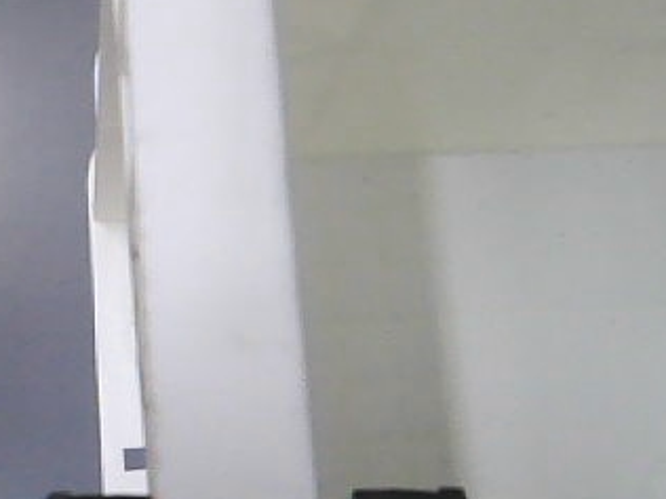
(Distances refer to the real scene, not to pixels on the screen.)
The distance from the point at (218, 344) to the point at (321, 137) is 0.247 metres.
The 3D distance between the point at (256, 28) and the point at (534, 93) comes to 0.230 metres.
The point at (523, 464) and the point at (559, 335) are 0.044 metres apart.
Ranking the point at (218, 344) and the point at (321, 137) by depth, the farther comes out as the point at (321, 137).
